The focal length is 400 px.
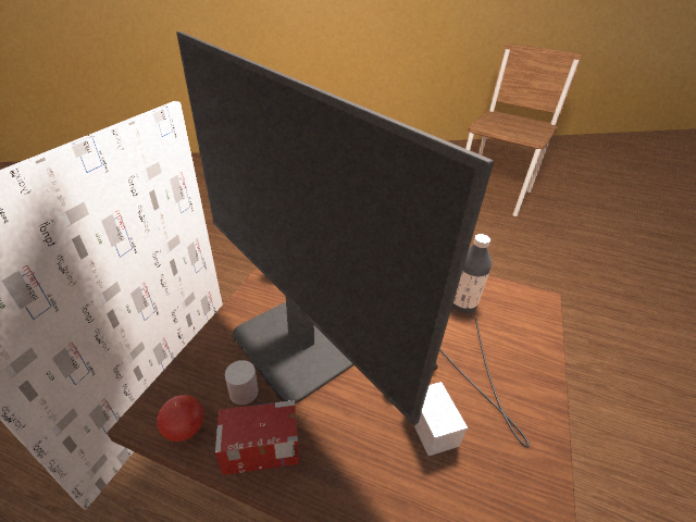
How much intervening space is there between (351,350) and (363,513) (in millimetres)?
228

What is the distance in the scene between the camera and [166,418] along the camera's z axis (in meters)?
0.605

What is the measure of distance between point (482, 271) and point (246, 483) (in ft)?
1.878

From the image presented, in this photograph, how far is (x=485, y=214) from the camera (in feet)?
8.053

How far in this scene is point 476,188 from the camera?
1.045 feet

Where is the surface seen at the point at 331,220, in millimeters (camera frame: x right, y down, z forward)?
(-21, -51, 504)

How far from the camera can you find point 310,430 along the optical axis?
2.171 feet

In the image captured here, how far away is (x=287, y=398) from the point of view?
2.279ft

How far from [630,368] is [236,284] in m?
1.687

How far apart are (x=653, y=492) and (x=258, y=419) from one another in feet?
4.302

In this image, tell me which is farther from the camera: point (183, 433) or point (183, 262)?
point (183, 262)

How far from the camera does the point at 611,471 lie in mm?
1255

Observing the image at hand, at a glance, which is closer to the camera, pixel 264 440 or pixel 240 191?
pixel 264 440

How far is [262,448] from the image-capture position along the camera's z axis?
571mm

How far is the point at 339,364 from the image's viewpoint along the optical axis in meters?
0.755

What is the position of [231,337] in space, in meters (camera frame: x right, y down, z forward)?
(-0.237, 0.155, 0.808)

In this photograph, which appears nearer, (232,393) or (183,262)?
(232,393)
